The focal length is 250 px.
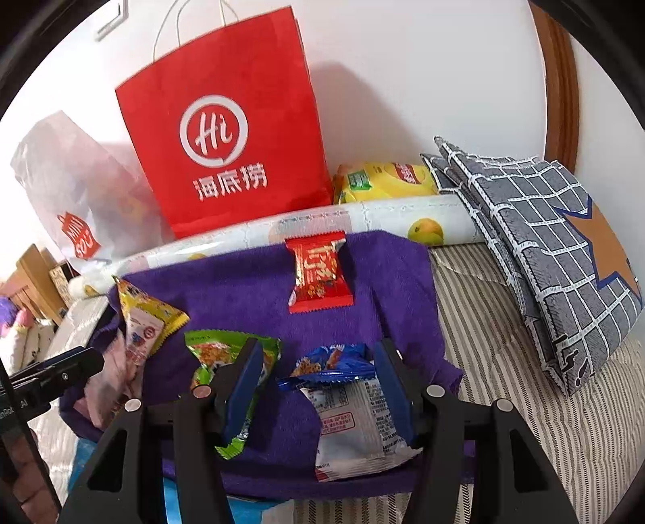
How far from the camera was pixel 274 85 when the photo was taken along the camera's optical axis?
179 millimetres

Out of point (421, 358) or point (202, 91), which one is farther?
point (202, 91)

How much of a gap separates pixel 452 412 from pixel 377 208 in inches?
8.45

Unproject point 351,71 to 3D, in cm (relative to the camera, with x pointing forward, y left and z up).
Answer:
(25.9, -4.7, 30.0)

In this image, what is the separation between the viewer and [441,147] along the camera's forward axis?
0.756 ft

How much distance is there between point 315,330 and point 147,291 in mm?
216

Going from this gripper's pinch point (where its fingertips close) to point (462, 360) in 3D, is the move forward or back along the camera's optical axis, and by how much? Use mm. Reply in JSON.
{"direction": "forward", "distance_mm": 29}

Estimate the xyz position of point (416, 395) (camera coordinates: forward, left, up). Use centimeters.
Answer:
(7.2, -3.2, -3.8)

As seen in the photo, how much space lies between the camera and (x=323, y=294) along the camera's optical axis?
0.699ft

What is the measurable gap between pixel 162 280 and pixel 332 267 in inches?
7.91

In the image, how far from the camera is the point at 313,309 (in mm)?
211

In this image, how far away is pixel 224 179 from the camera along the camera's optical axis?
0.25m

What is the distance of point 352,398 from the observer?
12.8 centimetres

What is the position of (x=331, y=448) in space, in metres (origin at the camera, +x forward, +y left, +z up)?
(0.116, -0.007, -0.094)

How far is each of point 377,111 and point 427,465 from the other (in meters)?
0.40

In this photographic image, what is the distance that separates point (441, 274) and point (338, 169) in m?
0.23

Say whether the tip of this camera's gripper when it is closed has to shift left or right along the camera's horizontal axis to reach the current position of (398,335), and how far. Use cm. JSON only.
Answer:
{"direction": "right", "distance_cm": 5.3}

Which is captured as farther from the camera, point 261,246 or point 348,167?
point 348,167

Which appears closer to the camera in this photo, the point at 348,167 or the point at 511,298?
the point at 511,298

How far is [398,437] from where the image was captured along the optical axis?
0.11m

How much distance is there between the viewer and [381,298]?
197 millimetres

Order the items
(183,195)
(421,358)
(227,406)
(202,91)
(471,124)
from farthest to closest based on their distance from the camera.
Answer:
(471,124), (183,195), (202,91), (421,358), (227,406)

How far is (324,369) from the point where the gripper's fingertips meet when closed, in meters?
0.01

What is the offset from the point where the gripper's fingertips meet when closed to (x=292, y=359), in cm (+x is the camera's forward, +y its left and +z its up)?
(5.1, 2.1, -2.3)

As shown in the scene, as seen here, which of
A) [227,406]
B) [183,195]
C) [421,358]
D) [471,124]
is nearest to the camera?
[227,406]

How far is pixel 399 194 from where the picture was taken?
276 mm

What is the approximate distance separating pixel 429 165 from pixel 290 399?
0.34m
